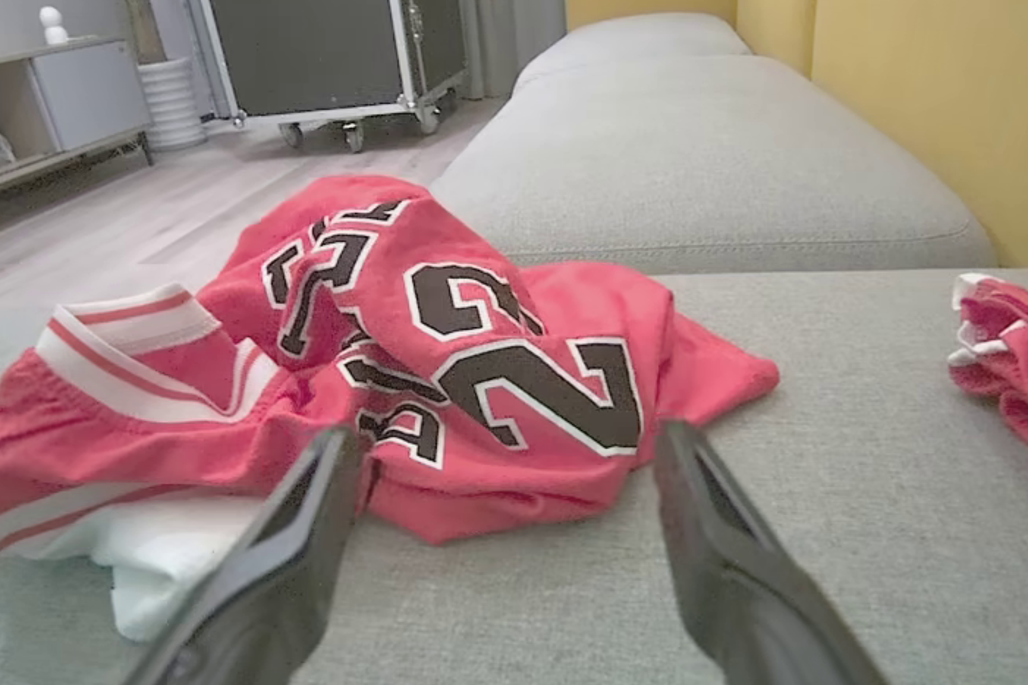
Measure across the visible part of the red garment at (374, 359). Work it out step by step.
Actual size: about 27.6 cm
Edges: (5, 373), (733, 347)
Size in the image = sqrt((733 - 5)^2 + (373 - 347)^2) = 728 px
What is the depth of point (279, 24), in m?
2.544
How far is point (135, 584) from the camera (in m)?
0.239
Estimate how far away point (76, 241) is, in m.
2.120
